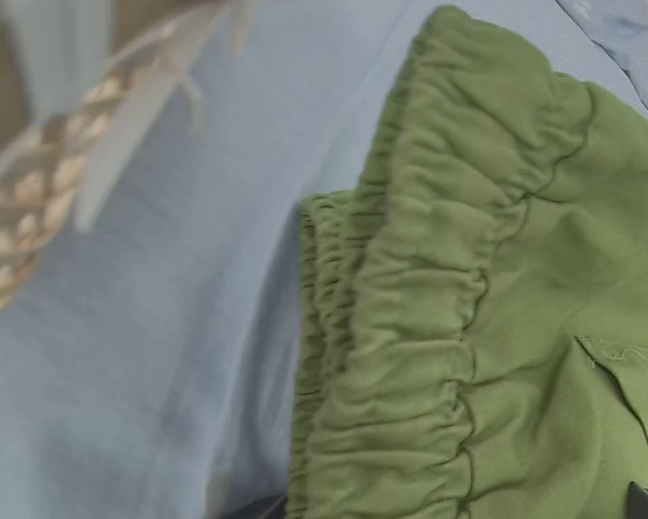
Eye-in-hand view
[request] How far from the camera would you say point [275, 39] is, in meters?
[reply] 0.124 m.
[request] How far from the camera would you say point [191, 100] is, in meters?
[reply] 0.103 m.
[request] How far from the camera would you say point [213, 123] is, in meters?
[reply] 0.103 m.
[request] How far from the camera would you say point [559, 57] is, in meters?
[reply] 0.244 m.
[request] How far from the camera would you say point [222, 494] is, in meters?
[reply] 0.070 m.
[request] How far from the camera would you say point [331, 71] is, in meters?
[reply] 0.129 m.
